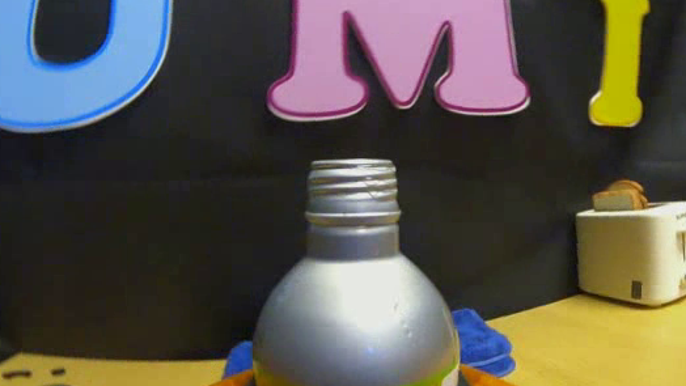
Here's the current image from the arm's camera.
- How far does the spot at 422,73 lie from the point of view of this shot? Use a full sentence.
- The spot at 422,73 appears at a camera distance of 16.2 in.
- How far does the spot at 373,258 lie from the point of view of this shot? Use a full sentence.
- The spot at 373,258 appears at a camera distance of 4.3 in.
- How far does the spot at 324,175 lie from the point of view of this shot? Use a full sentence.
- The spot at 324,175 appears at a camera distance of 4.4 in.
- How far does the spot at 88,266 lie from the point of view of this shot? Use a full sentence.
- The spot at 88,266 appears at a camera distance of 14.2 in.
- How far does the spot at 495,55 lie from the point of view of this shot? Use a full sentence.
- The spot at 495,55 appears at a camera distance of 17.2 in.
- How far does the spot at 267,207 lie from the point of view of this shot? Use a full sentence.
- The spot at 267,207 appears at a camera distance of 15.7 in.
